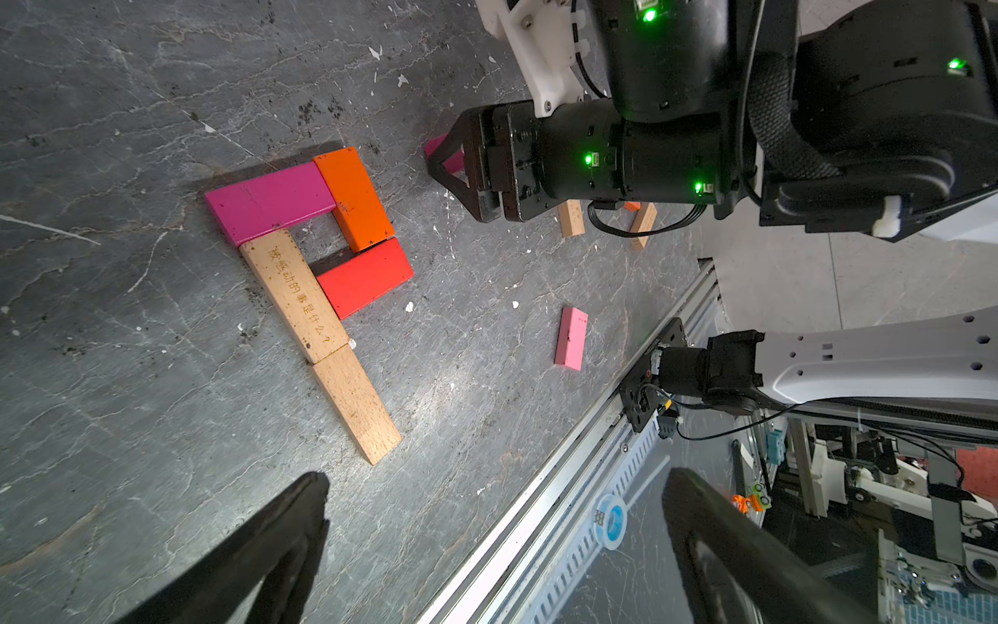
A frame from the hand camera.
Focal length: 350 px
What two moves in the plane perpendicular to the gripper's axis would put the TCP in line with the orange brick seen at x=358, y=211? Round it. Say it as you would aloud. Nine centimetres to the left, three centimetres up.
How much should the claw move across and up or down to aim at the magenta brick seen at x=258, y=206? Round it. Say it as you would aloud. Thirteen centimetres to the left, four centimetres up.
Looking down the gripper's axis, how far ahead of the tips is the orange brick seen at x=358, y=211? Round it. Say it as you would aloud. Seventeen centimetres.
